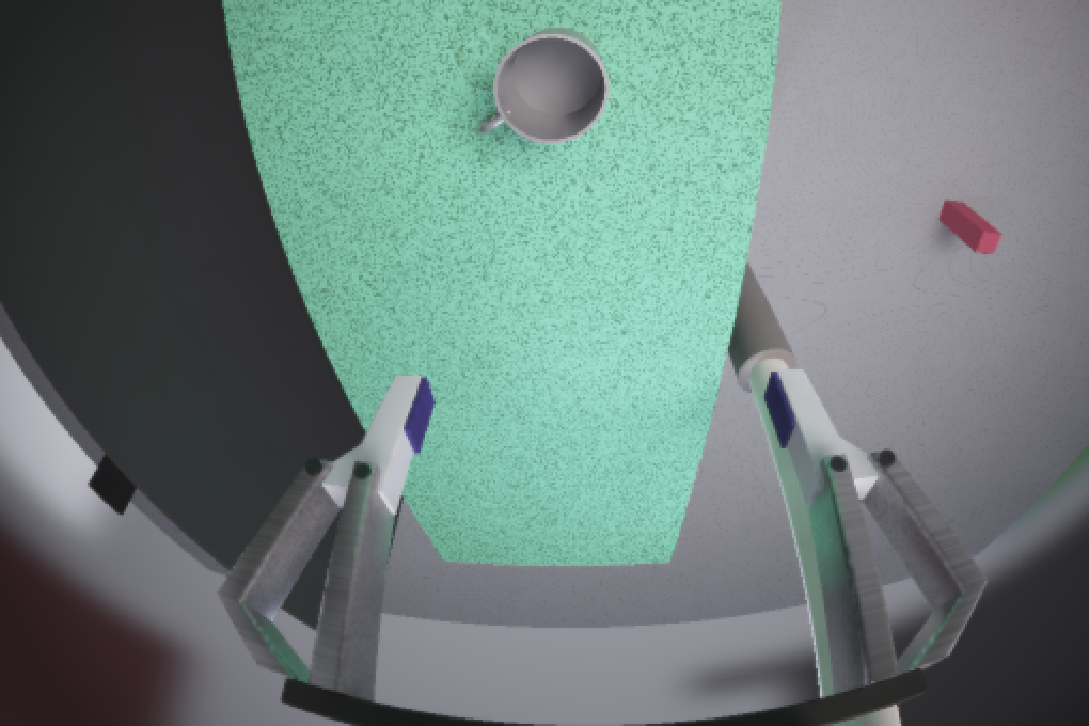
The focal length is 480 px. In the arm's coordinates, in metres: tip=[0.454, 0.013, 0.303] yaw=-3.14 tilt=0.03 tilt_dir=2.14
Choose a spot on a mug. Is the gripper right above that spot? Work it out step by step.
Mug: at (549, 88)
Spot straight below the gripper: (589, 124)
Error right in the image ≈ -0.038 m
Error up in the image ≈ 0.015 m
Image right, in the arm's axes = (cos(yaw), sin(yaw)) = (cos(-3.14), sin(-3.14)) = (-1.000, -0.002)
Image up, in the arm's axes = (-sin(yaw), cos(yaw)) = (0.002, -1.000)
Move = error right × image right + error up × image up = -0.038 × (-1.000, -0.002) + 0.015 × (0.002, -1.000) = (0.038, -0.015) m
Target = tip + move = (0.454, 0.013) + (0.038, -0.015) = (0.492, -0.002) m
Distance to move = √(0.038² + (-0.015)²) = 0.041 m
Lined up (within 0.02 m)? 0.041 ≥ 0.02, so no
